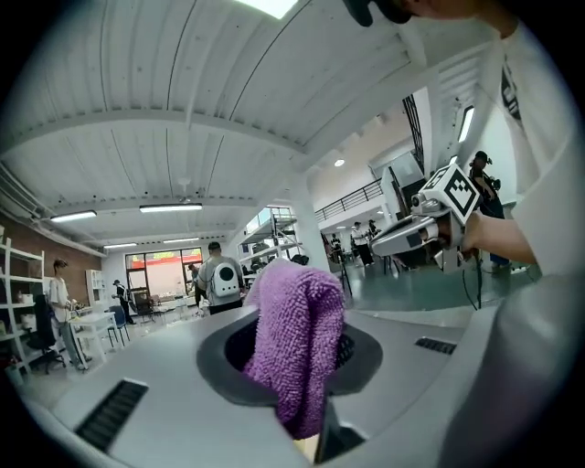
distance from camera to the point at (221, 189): 101.6 inches
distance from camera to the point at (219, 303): 62.7 inches
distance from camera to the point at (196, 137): 51.2 inches
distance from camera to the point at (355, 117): 51.4 inches
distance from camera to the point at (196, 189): 90.3 inches
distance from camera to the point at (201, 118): 40.6 inches
